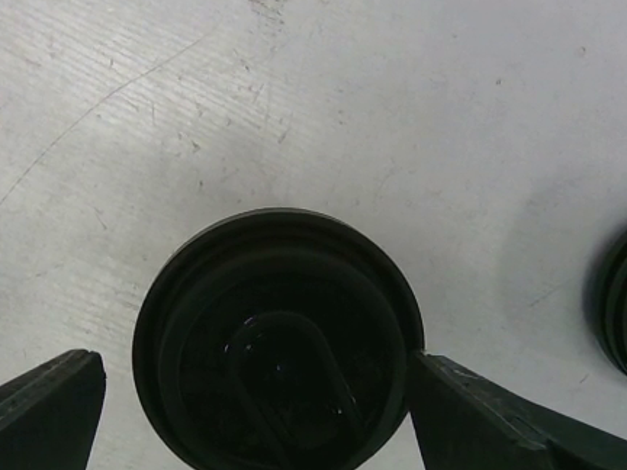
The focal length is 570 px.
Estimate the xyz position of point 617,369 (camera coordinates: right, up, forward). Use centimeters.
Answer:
(15.0, -6.7, 29.5)

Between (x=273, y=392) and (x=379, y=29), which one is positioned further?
(x=379, y=29)

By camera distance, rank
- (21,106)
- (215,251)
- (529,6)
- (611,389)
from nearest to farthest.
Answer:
(215,251) → (21,106) → (529,6) → (611,389)

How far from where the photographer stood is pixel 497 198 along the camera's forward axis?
0.272m

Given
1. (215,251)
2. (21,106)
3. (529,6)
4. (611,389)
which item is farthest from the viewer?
(611,389)

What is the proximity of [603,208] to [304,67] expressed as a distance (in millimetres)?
154

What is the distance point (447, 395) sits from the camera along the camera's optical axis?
0.123 metres

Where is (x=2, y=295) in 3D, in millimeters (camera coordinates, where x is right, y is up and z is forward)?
(-140, -27, 243)

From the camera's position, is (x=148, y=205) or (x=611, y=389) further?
(x=611, y=389)

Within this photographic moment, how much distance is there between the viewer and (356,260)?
6.20 inches

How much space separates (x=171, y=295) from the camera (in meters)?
0.153

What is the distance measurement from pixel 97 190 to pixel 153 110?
42mm

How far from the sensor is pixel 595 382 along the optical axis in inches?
11.60

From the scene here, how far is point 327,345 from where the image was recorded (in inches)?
6.01

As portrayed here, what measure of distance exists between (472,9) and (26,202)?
0.692ft

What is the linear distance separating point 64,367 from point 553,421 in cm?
10.0

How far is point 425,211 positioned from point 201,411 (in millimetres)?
151

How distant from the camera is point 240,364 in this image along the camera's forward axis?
152mm

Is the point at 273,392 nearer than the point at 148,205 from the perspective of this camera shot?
Yes

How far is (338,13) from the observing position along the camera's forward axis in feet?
0.818

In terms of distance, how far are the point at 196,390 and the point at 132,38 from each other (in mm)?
157

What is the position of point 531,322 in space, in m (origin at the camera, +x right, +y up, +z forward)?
(0.104, -0.043, 0.284)

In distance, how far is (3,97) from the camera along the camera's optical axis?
23.2 cm
